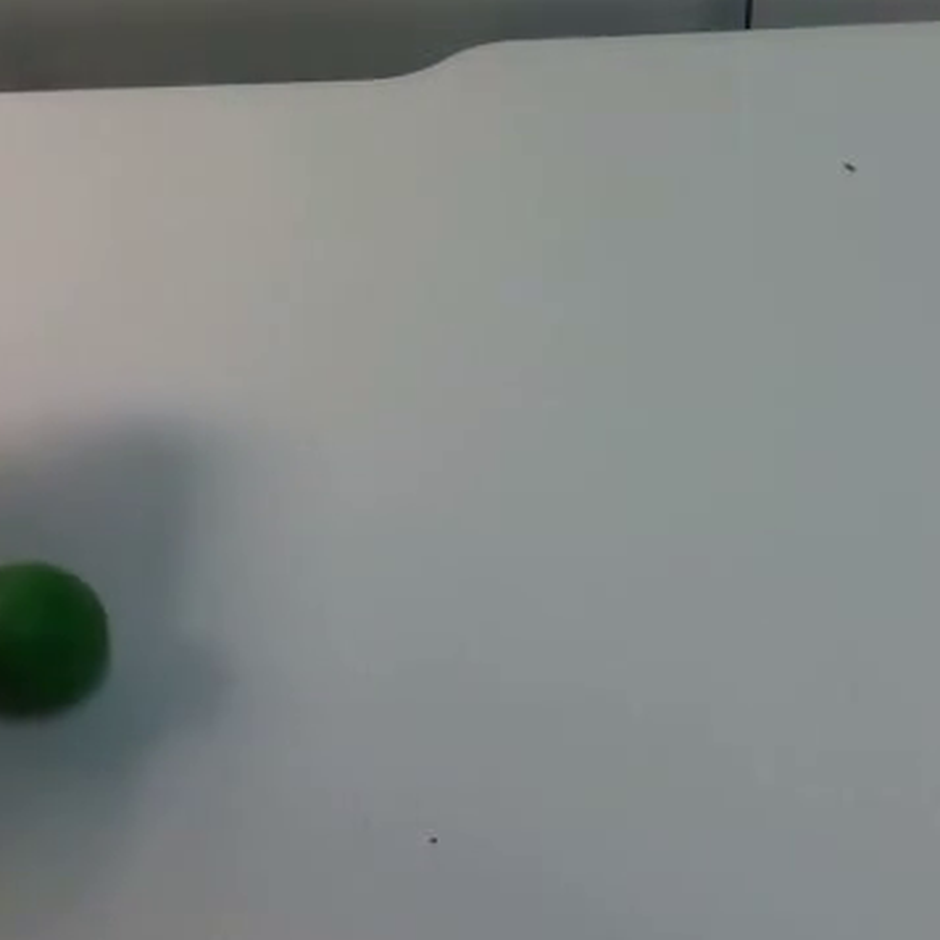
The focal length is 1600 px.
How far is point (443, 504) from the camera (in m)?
0.555
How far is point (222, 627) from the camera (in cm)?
51.7
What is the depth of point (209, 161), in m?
0.709
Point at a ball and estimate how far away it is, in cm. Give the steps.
Location: (30, 638)
Opposite edges: (31, 562), (31, 717)
Span in the image = 717 - 562 = 155 px
Real span ≈ 4.8 cm
Distance from the camera = focal length · real span / span in the image = 1600 · 4.8 / 155 = 49.5 cm
